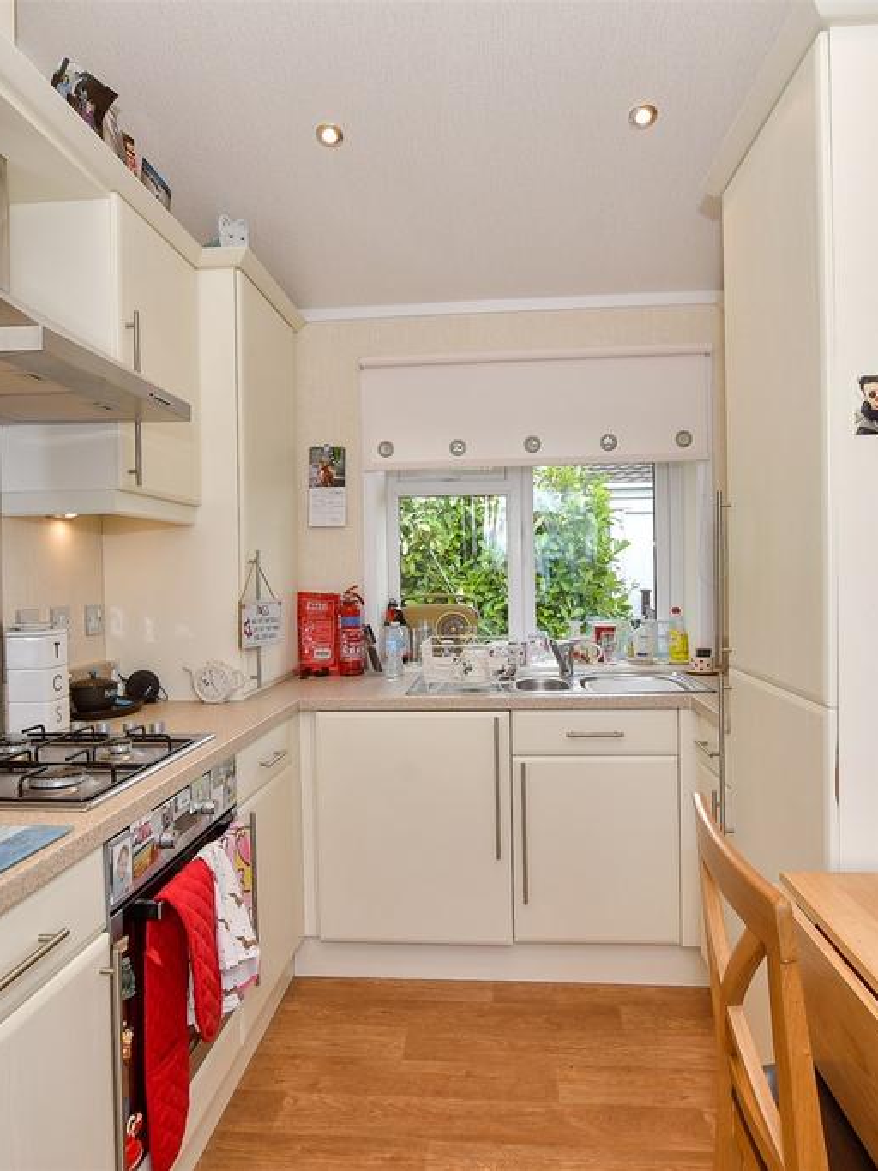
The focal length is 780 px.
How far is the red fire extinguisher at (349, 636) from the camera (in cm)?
299.6
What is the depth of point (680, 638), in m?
3.107
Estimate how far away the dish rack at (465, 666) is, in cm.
270.7
